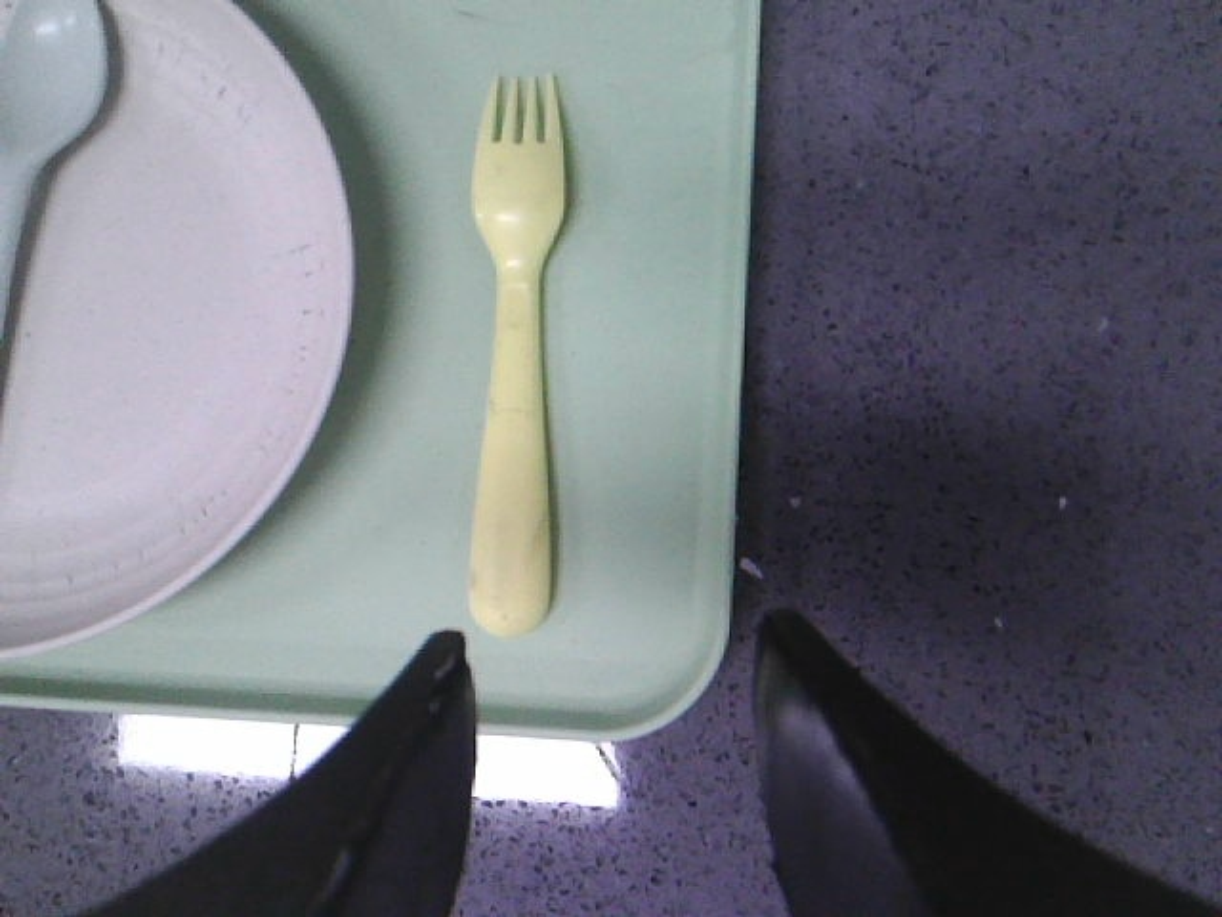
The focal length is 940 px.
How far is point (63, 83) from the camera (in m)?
0.261
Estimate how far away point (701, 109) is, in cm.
26.9
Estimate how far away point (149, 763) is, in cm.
26.0
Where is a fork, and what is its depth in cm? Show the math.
Pixel: (520, 148)
Opposite edges: (514, 635), (519, 81)
Apparent size = sqrt((519 - 514)^2 + (635 - 81)^2) = 554 px
Real size ≈ 15.6 cm
Depth = focal length * real size / apparent size = 940 * 15.6 / 554 = 26.5 cm
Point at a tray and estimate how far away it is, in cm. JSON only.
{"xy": [302, 621], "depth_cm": 26.0}
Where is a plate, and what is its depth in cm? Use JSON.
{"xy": [184, 306], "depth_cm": 26.2}
